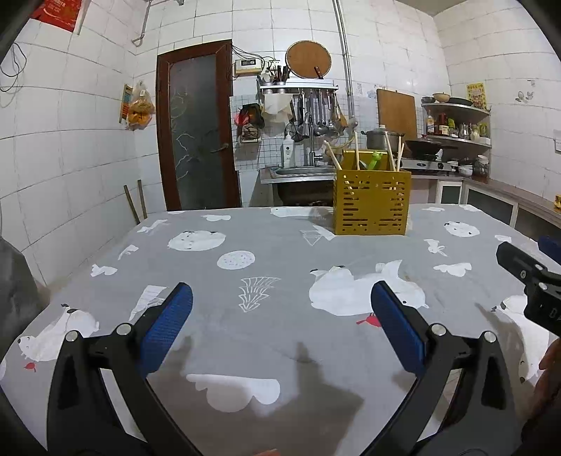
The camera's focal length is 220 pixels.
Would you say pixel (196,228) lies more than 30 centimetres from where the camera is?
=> yes
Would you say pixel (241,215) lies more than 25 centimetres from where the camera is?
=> yes
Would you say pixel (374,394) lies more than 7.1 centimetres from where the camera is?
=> yes
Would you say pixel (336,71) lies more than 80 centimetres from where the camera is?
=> yes
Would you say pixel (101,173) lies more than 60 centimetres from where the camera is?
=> yes
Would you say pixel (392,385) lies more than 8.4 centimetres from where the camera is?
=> yes
